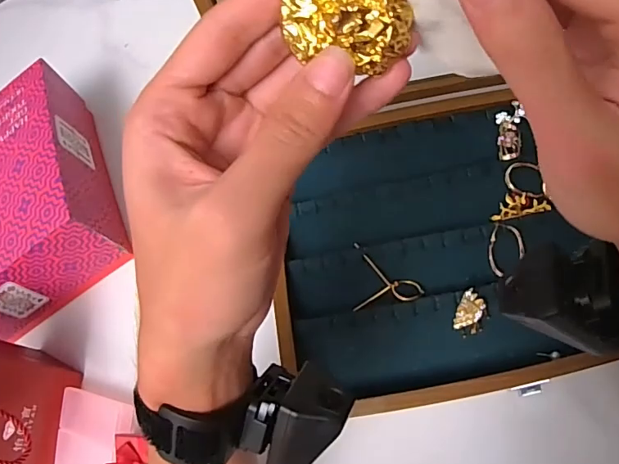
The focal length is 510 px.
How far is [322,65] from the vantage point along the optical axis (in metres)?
0.149

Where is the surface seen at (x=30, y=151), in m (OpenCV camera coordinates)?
(-0.260, -0.073, 0.412)

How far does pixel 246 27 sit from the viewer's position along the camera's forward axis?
15.8 centimetres

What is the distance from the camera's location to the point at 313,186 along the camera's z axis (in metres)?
0.431

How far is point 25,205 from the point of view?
39.0 cm

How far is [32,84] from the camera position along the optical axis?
1.477 ft

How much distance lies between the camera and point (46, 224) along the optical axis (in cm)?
37.7

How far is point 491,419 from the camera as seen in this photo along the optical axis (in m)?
0.357

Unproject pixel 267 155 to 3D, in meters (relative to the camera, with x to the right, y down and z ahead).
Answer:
(-0.012, -0.022, 0.146)

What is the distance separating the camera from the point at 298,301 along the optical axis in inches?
15.69

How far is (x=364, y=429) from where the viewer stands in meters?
0.376
